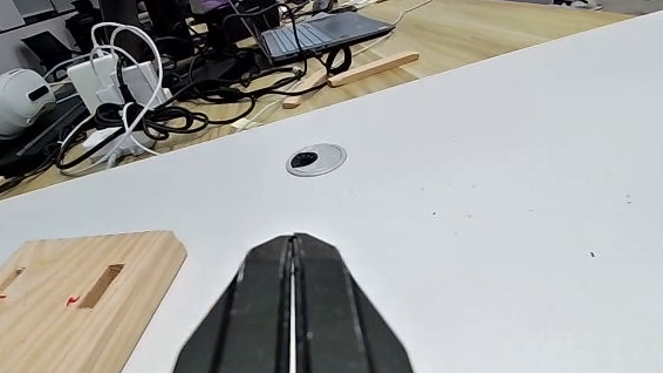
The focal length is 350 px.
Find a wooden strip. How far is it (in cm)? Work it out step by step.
Pixel: (390, 62)
Opposite edges: (331, 82), (419, 53)
Size in the image = √((419 − 331)² + (82 − 53)²) = 93 px
Actual size ≈ 13.2 cm
Distance = focal length × actual size ÷ size in the image = 350 × 13.2 ÷ 93 = 49.7 cm
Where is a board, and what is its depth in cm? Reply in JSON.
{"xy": [20, 367], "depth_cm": 18.0}
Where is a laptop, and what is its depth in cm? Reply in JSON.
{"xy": [328, 31], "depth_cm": 73.9}
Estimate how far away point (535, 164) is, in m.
0.25
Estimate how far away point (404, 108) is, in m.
0.37
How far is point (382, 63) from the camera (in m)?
0.50
